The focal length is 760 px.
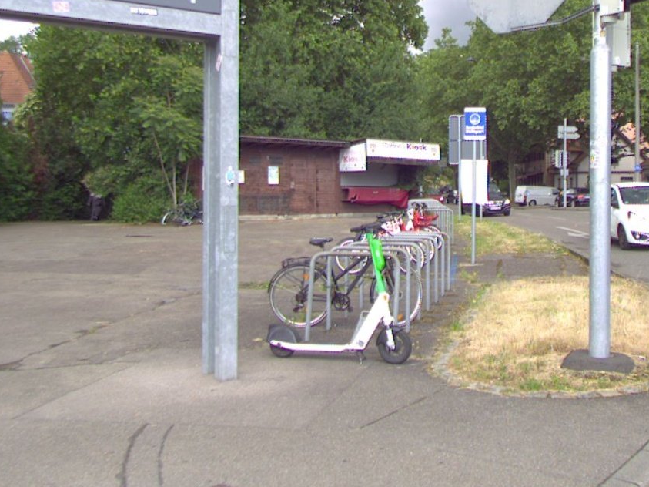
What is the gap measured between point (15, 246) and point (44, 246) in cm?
90

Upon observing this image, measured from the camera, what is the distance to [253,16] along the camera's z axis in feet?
107

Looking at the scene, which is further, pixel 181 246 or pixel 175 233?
pixel 175 233

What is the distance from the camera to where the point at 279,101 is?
2795 centimetres

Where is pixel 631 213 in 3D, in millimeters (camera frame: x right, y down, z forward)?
(6932, -649, 16883)

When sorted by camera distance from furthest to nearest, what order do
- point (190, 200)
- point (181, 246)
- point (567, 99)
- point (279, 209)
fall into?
point (567, 99) > point (279, 209) > point (190, 200) > point (181, 246)

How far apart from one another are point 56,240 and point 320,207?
10.6 m

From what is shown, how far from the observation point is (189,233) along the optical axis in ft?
71.3

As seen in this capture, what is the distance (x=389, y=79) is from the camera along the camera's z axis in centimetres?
3135

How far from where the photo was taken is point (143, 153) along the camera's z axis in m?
27.3

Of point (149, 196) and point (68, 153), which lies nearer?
point (149, 196)

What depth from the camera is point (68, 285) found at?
11982 mm

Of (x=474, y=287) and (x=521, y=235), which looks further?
(x=521, y=235)

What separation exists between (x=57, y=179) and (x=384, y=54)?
1563 cm

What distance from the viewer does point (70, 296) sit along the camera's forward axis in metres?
10.9

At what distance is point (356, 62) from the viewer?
32.2 metres

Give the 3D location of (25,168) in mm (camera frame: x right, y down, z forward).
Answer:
(-12329, -3034, 32165)

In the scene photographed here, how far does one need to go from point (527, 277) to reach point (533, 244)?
18.0ft

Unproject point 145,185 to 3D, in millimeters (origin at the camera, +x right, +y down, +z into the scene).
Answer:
(-5858, -1859, 25365)

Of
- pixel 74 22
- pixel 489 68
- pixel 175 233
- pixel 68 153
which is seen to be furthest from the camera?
pixel 489 68

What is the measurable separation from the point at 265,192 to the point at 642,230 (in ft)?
45.4

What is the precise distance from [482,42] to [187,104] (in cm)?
5282

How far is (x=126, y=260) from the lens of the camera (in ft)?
52.9
